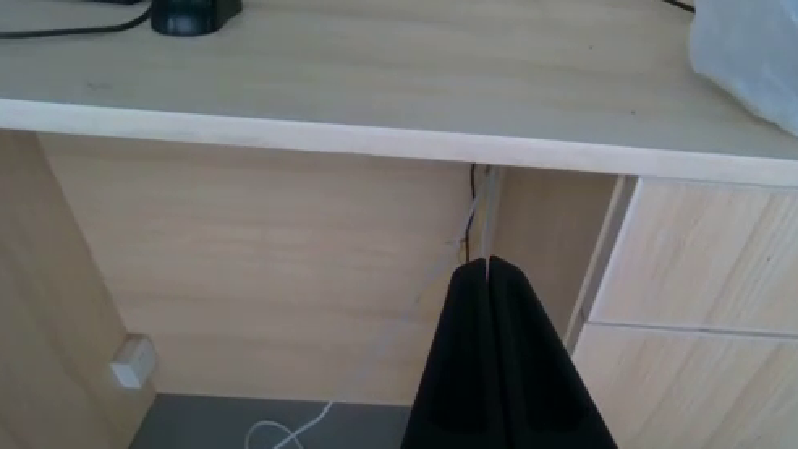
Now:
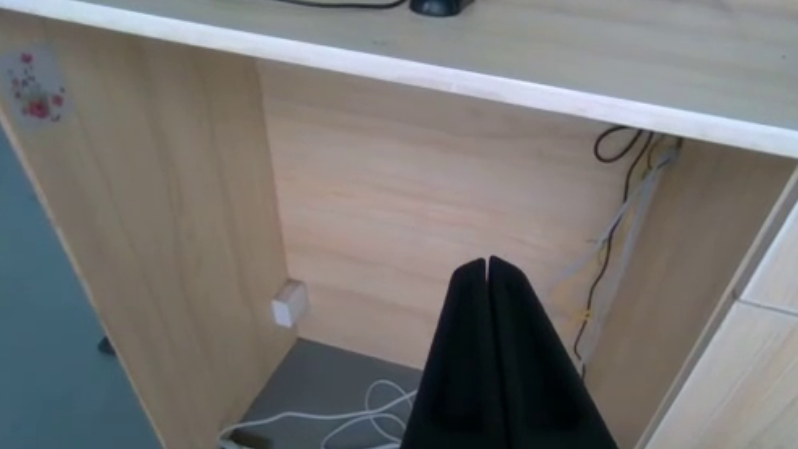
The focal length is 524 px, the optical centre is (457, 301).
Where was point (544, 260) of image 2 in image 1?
[405, 269]
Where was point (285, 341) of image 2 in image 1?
[140, 402]
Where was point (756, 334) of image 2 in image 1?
[611, 351]
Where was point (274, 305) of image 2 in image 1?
[114, 368]
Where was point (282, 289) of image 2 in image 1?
[121, 348]
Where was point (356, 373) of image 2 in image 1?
[231, 421]
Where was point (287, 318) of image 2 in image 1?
[134, 379]
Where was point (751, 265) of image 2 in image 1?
[592, 284]
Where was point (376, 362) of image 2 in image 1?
[252, 403]
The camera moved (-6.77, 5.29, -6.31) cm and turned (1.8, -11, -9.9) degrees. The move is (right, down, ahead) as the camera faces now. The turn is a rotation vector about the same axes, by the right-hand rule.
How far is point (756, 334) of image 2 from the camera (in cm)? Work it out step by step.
In image 1: (611, 351)
Lens distortion: small
Corrected for the turn = (611, 351) rotated by (-1.8, 11, 9.9) degrees = (715, 409)
Disparity in y = 409 − 334 = 75 px
Pixels from centre = 409 − 301 = 108 px
Depth = (focal length × move down − pixels from centre × move ahead) / disparity = (524 × 5.29 − 108 × (-6.31)) / 75 = (2771.96 − (-681.48)) / 75 = 3453.44 / 75 = 46.0 cm
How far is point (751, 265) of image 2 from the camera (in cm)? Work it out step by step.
In image 1: (592, 284)
Lens distortion: small
Corrected for the turn = (592, 284) rotated by (-1.8, 11, 9.9) degrees = (705, 334)
Disparity in y = 334 − 265 = 69 px
Pixels from centre = 334 − 301 = 33 px
Depth = (focal length × move down − pixels from centre × move ahead) / disparity = (524 × 5.29 − 33 × (-6.31)) / 69 = (2771.96 − (-208.23)) / 69 = 2980.19 / 69 = 43.2 cm
